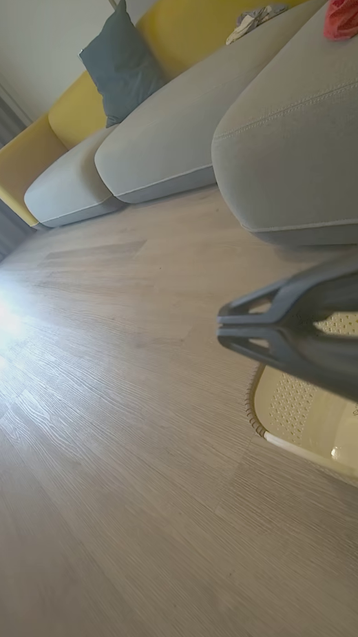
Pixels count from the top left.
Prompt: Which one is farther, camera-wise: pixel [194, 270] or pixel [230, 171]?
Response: pixel [194, 270]

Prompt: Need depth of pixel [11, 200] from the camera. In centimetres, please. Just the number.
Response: 259.8

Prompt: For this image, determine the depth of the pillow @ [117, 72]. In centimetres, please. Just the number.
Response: 165.0

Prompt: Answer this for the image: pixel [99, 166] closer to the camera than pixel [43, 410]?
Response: Nope

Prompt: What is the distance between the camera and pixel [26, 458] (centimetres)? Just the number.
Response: 92.7

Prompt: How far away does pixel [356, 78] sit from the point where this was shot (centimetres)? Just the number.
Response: 45.3

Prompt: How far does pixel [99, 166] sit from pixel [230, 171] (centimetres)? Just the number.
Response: 116.2

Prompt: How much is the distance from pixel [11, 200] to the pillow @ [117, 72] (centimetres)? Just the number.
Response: 140.4

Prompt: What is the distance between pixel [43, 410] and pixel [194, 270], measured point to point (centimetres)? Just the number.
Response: 63.5

